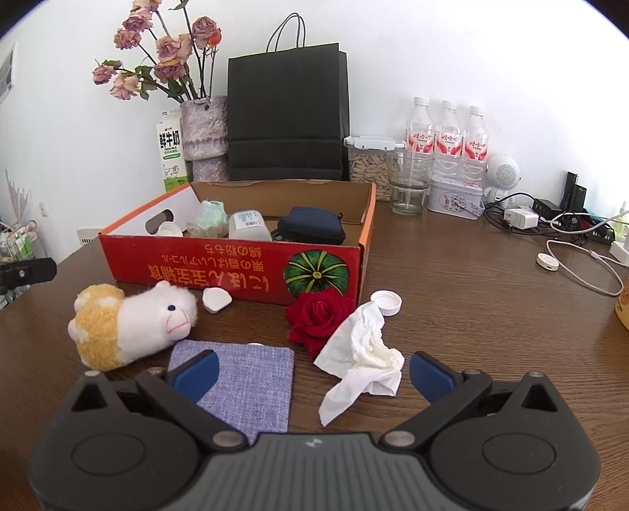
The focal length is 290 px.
(1) At what distance from the camera does the milk carton at (x=171, y=151) appear?
1: 24.9 inches
2: 12.8 inches
Solution: 1
(2) distance from camera to the small white lid at (x=216, y=300)?
1: 24.7 inches
2: 11.1 inches
3: 16.6 inches
Solution: 2
(3) am i right that the black paper bag at (x=289, y=114) is further from camera than the plush sheep at (x=130, y=326)
1: No
2: Yes
Solution: 2
(4) Is the small tin at (x=455, y=193) farther from the camera than the crumpled white tissue at (x=362, y=354), or is it the other way around?
1: the small tin
2: the crumpled white tissue
Solution: 1
(5) From where the camera is, is the blue-grey fabric pouch at (x=246, y=381) the more distant one compared to pixel (x=422, y=307)?
1: Yes
2: No
Solution: 2
(6) What's the camera's distance to the red cardboard box at (x=232, y=271)?
1: 10.9 inches
2: 6.4 inches
3: 18.8 inches
4: 3.7 inches
Solution: 1
(7) What's the depth of the ribbed white cap at (x=387, y=303) in this frame?
1: 47.0 inches
2: 22.7 inches
3: 10.9 inches
Solution: 3
